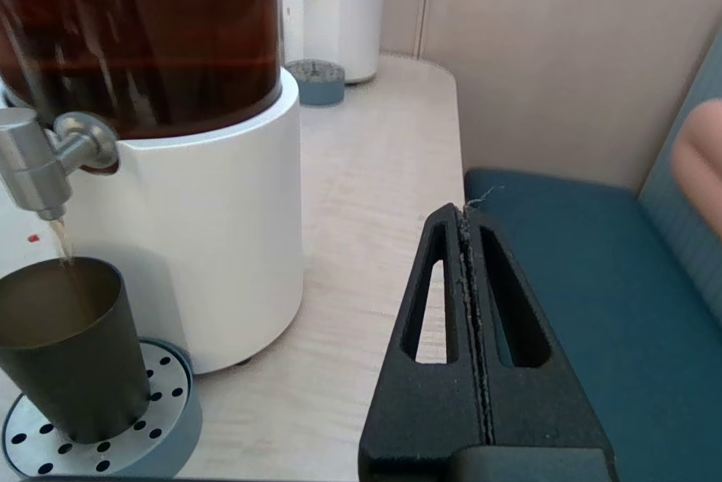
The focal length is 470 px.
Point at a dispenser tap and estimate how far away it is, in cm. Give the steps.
Position in the image: (28, 161)
Endpoints: (0, 172), (101, 119)
Size in pixels = sqrt((101 - 0)^2 + (172 - 119)^2) = 114 px
Real size: about 5.9 cm
Distance = focal length * real size / size in pixels = 470 * 5.9 / 114 = 24.3 cm
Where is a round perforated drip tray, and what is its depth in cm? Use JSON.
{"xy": [165, 407], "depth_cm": 34.5}
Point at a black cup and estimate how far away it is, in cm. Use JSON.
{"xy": [65, 346], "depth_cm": 25.4}
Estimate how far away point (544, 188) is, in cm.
129.6
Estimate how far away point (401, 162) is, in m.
0.760
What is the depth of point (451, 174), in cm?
74.3
